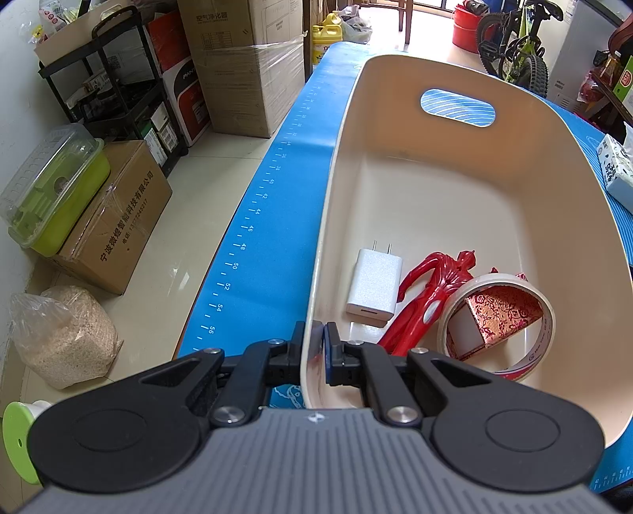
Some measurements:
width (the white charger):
3.4 centimetres
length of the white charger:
5.0 centimetres
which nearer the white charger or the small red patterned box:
The small red patterned box
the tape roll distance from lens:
16.0 centimetres
